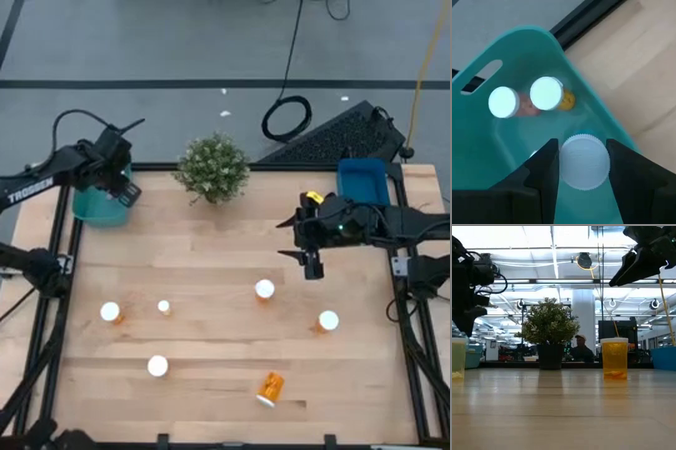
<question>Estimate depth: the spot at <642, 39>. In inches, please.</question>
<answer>7.8 in from the camera.</answer>
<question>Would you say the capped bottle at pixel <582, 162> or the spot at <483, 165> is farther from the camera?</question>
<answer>Probably the spot at <483, 165>.</answer>
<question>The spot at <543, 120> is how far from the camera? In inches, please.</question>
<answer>It's about 8.7 in away.</answer>
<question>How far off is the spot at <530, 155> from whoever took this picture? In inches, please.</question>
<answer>The camera is 8.8 in from the spot at <530, 155>.</answer>
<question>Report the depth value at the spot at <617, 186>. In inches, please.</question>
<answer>I'd estimate 3.5 in.</answer>
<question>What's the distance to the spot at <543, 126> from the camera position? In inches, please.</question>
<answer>The spot at <543, 126> sits about 8.7 in away.</answer>
